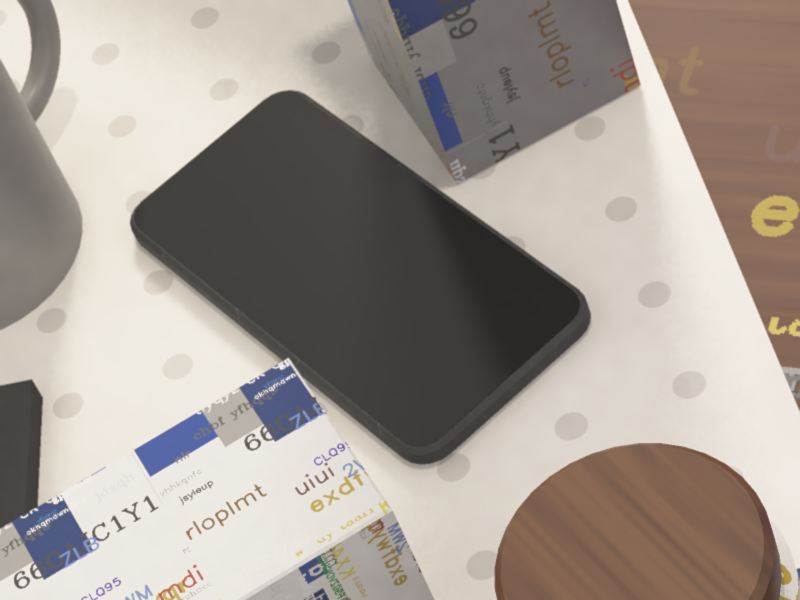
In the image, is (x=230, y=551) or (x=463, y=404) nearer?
(x=230, y=551)

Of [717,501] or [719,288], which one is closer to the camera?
[717,501]

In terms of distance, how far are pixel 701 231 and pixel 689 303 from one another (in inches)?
1.08

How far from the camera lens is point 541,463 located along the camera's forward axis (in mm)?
833

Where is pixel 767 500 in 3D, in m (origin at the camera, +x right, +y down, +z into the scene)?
(0.104, 0.057, 0.805)

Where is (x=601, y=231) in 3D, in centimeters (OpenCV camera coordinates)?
(6.2, -2.1, 88.1)

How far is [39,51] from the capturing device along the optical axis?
3.105ft

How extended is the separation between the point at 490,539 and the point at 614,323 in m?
0.08

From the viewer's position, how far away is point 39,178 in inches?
35.65

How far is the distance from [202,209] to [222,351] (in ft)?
0.18

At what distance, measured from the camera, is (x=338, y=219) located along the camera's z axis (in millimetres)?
901

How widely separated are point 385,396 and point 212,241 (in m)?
0.09

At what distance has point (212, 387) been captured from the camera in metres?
0.88

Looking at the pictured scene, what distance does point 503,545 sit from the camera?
0.67 meters

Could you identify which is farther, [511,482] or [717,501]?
[511,482]

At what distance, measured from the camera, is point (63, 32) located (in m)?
1.00

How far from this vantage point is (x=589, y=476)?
0.67 metres
